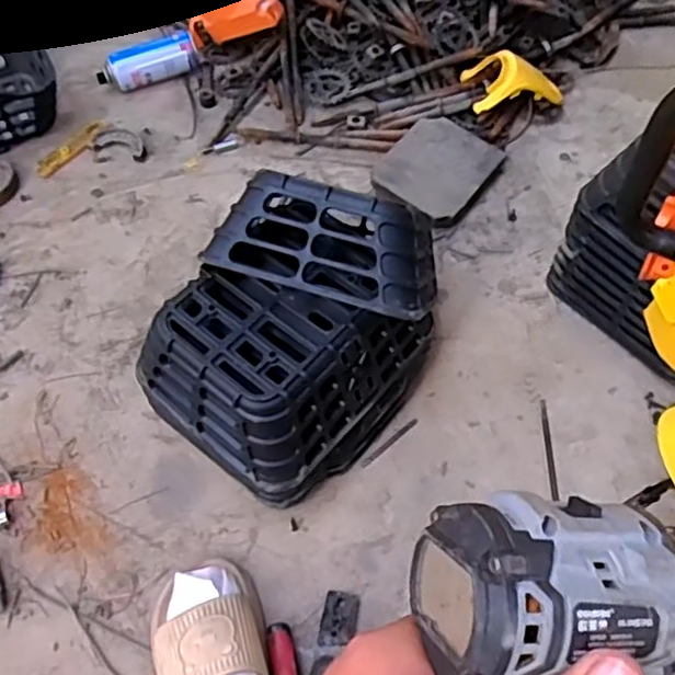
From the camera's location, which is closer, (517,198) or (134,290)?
(134,290)

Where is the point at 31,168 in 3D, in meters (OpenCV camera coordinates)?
(-0.523, -0.289, 1.192)

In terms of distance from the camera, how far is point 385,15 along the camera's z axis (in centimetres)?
132.6

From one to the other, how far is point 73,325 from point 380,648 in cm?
90.9

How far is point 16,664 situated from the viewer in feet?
2.568

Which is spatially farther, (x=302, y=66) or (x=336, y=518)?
(x=302, y=66)

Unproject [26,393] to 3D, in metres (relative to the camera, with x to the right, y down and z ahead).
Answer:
(-0.429, 0.078, 0.963)

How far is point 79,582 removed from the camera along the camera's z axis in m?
0.830

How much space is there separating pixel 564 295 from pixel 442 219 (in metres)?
0.227

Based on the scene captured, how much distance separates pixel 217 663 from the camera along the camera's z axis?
70.7cm

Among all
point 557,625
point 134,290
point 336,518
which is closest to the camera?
point 557,625

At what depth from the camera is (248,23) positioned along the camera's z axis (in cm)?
127.7

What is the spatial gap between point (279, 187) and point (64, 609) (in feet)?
1.795

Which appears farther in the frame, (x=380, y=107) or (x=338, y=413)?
(x=380, y=107)

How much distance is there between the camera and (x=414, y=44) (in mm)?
1316

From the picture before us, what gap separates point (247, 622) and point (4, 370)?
1.686ft

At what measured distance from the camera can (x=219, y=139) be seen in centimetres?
123.7

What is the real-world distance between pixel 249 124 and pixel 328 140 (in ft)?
0.475

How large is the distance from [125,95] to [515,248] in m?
0.782

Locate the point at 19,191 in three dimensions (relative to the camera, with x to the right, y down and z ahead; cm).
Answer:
(-53.3, -24.5, 116.8)

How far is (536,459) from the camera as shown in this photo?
3.014 feet

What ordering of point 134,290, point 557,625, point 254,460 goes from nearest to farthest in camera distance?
point 557,625
point 254,460
point 134,290

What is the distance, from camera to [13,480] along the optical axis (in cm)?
89.8
